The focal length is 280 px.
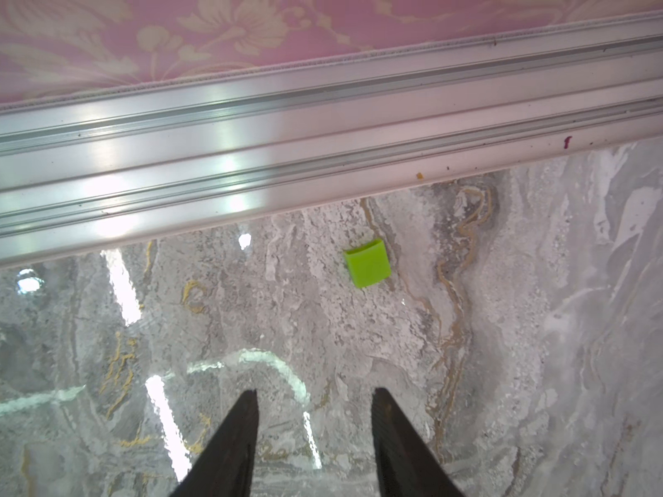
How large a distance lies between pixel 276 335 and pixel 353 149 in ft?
0.32

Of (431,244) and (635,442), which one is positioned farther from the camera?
(635,442)

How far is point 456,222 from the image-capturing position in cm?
14.3

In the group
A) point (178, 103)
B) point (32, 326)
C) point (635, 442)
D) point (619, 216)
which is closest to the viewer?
point (32, 326)

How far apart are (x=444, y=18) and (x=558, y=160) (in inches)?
3.50

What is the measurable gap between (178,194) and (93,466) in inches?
5.12

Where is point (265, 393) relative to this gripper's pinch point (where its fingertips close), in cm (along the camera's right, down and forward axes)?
(-2.8, 1.9, 4.4)

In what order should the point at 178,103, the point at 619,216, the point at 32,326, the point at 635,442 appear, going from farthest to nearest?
the point at 635,442 > the point at 619,216 > the point at 178,103 > the point at 32,326

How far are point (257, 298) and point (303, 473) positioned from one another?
3.83 inches

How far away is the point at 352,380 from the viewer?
0.15 metres

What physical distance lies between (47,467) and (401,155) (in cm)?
22.5

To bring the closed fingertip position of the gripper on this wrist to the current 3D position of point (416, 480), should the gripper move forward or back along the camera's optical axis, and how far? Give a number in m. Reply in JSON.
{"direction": "back", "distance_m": 0.035}

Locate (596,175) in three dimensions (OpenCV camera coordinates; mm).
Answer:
(138, -36, 154)

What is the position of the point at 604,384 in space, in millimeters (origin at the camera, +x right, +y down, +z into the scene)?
(168, 78, 184)

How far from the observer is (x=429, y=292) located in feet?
0.48

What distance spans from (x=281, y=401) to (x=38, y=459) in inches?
4.52

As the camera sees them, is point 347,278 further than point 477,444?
No

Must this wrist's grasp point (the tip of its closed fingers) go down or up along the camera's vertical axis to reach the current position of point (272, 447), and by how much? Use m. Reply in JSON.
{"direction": "down", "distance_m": 0.049}

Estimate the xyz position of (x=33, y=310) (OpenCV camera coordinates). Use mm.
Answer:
(-127, 25, 112)

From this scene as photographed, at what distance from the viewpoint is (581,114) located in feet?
0.55

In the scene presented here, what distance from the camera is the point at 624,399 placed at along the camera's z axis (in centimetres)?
19.0

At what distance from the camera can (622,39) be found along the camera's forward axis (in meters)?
0.19

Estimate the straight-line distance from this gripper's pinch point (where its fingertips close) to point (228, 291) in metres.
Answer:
0.06

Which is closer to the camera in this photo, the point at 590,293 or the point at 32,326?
the point at 32,326

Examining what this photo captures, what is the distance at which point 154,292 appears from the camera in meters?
0.12

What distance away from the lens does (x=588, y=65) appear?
18.8cm

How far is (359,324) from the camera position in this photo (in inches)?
5.64
